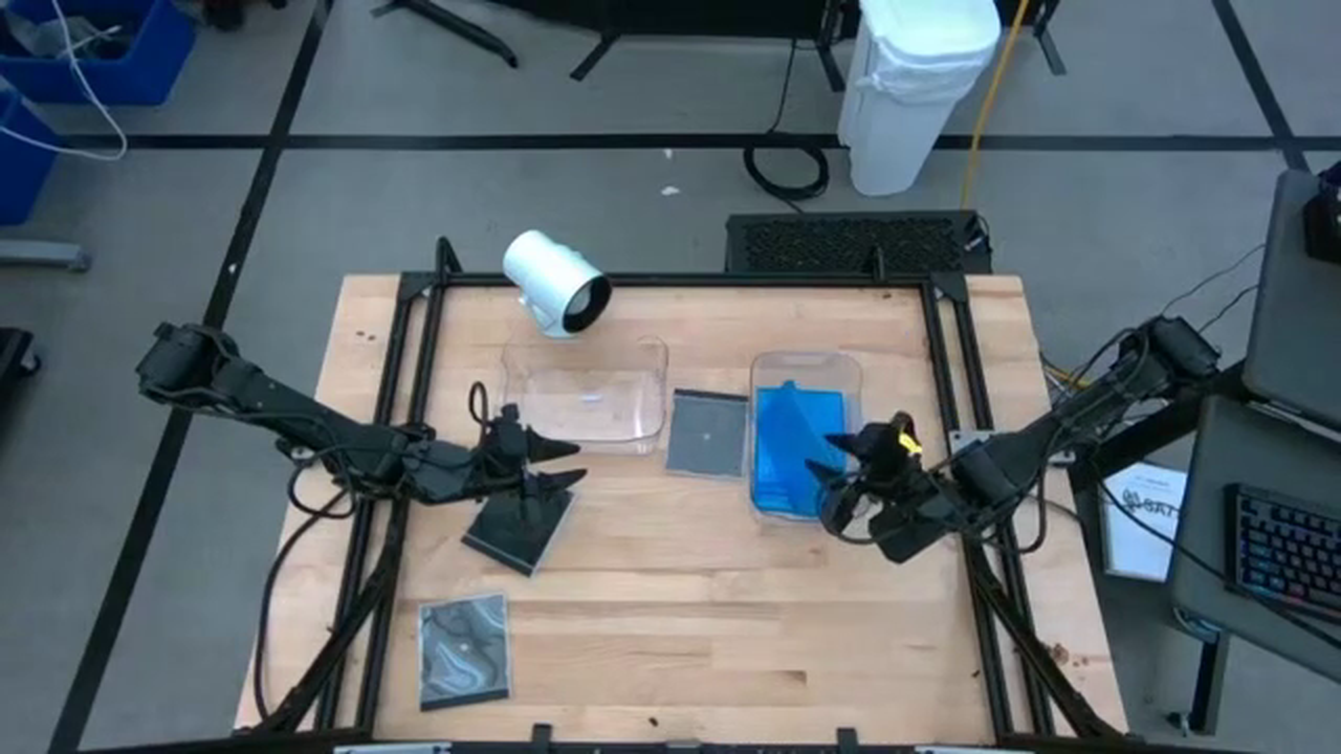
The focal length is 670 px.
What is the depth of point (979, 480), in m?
0.71
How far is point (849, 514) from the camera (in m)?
0.79
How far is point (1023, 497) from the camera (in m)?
0.70
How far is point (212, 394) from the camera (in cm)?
70.8
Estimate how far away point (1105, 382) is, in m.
0.69
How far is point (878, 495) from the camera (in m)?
0.80
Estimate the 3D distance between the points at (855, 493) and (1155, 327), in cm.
37.2
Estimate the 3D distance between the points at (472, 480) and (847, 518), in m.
0.46
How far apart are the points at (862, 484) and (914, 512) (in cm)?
12.2
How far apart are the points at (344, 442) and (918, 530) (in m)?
0.65
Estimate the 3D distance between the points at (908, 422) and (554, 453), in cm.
46.2
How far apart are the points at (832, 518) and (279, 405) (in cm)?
63.7
